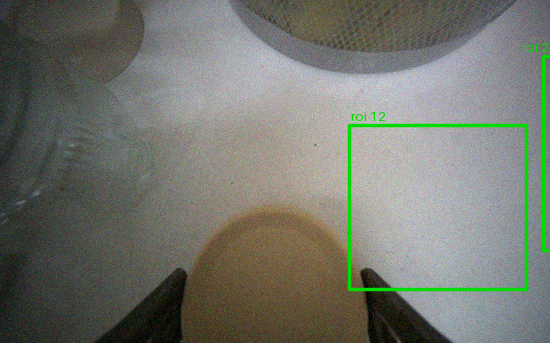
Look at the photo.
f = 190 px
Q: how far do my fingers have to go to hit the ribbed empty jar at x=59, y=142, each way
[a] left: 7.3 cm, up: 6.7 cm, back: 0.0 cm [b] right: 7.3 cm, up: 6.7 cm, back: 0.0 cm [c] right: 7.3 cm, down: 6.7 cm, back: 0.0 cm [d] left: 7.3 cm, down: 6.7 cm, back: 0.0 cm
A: [a] left: 7.3 cm, up: 6.7 cm, back: 0.0 cm
